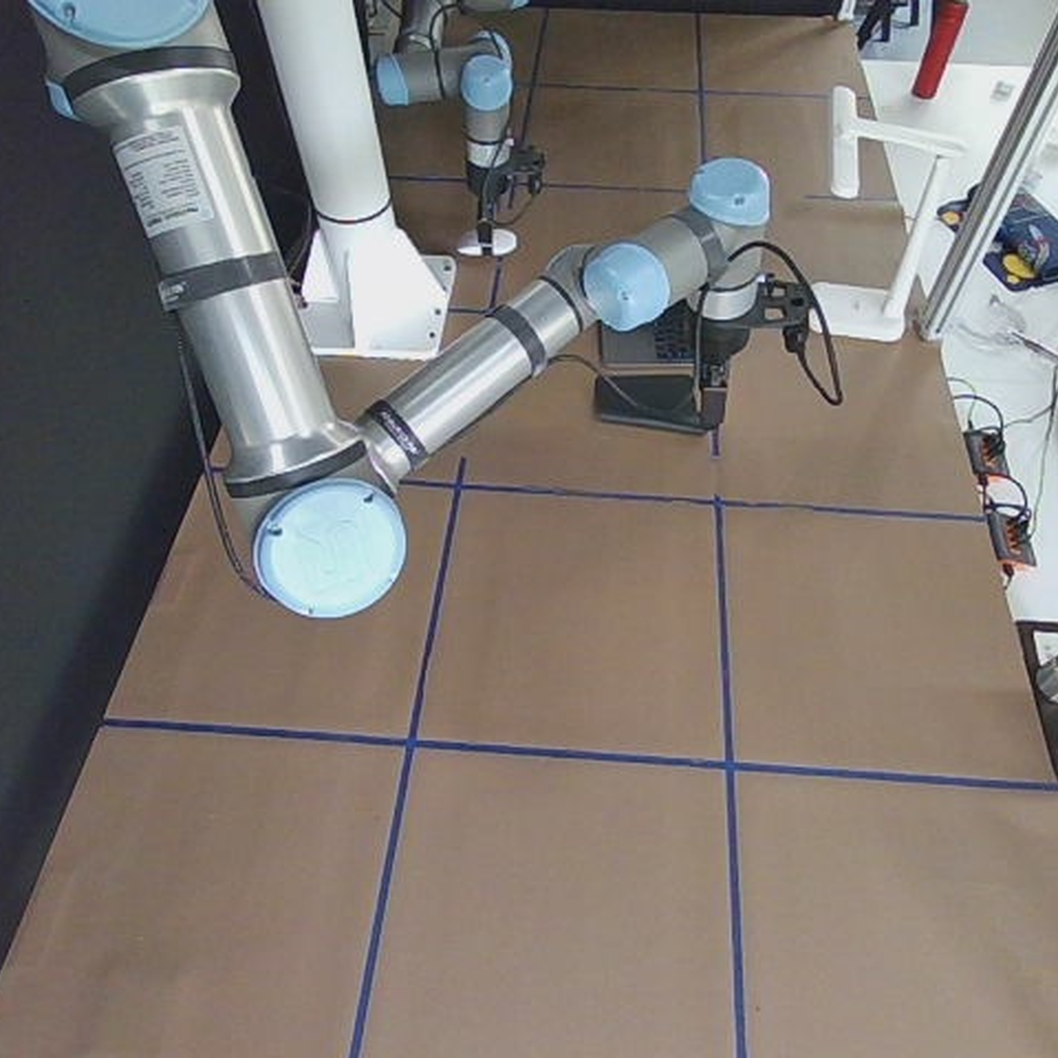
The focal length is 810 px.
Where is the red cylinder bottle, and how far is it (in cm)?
(944, 36), 200.9 cm
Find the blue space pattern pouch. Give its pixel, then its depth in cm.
(1030, 247), 171.5 cm
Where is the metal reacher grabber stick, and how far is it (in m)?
(1001, 322), 1.618 m
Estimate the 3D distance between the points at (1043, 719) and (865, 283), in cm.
83.8
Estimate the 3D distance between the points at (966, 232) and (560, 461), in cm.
73.3
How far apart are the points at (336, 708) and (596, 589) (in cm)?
38.2
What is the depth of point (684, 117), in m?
1.867
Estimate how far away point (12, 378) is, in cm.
94.1
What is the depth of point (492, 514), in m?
1.226
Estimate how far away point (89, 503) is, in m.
1.136
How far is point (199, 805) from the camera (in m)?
0.979
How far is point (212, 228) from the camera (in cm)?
57.9
